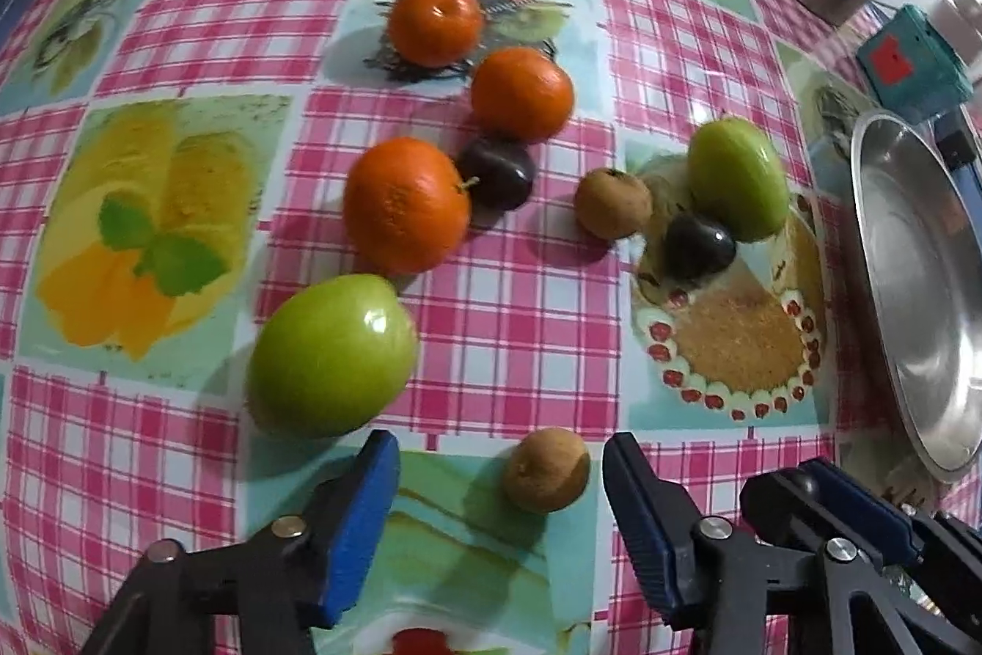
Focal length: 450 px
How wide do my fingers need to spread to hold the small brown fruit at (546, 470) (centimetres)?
approximately 2.4 centimetres
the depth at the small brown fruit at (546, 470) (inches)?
approximately 4.7 inches
